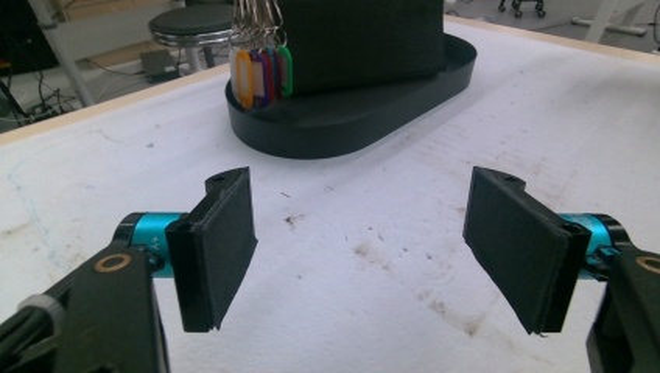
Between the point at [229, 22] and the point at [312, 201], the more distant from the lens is the point at [229, 22].
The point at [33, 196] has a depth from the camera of 24.1 cm.
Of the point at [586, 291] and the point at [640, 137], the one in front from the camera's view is the point at [586, 291].
